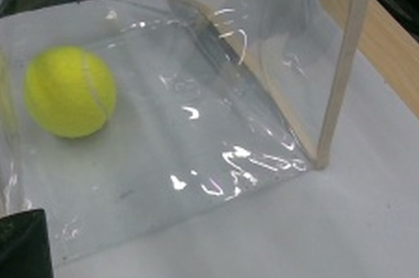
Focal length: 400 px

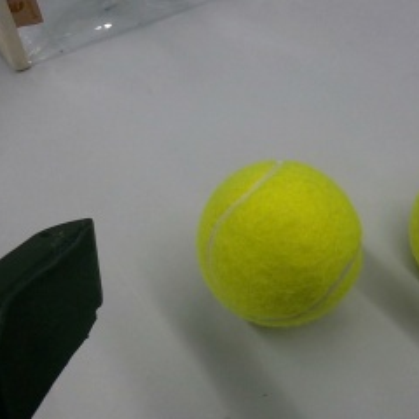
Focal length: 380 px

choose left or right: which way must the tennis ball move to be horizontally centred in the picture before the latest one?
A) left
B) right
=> B
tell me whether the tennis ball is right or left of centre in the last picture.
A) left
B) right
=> B
